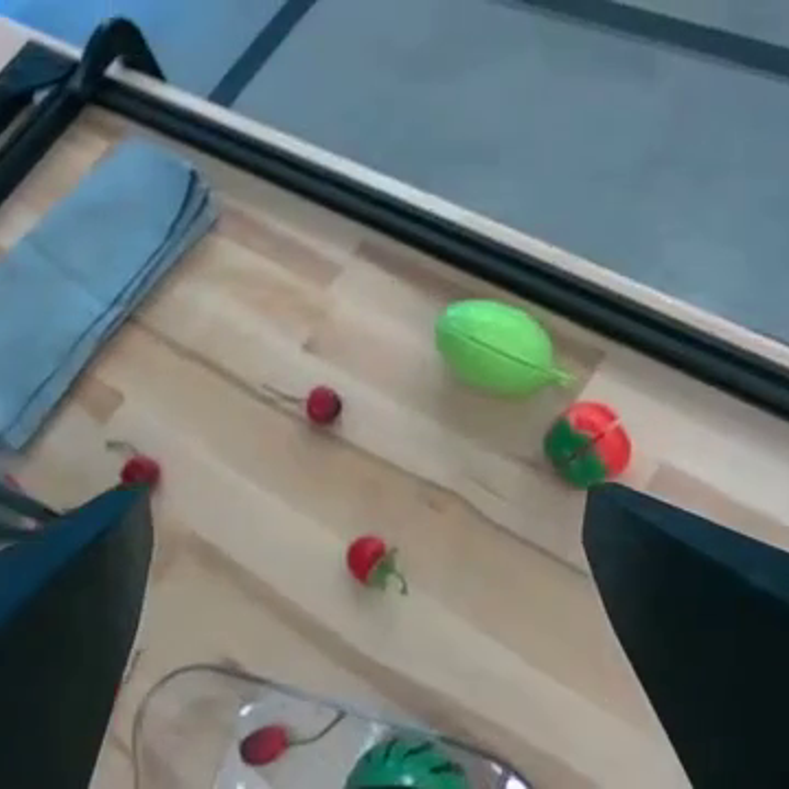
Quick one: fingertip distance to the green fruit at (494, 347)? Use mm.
roughly 300 millimeters
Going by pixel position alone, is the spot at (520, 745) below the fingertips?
yes
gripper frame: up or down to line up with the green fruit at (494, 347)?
down
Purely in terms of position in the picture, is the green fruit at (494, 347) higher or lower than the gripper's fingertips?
higher
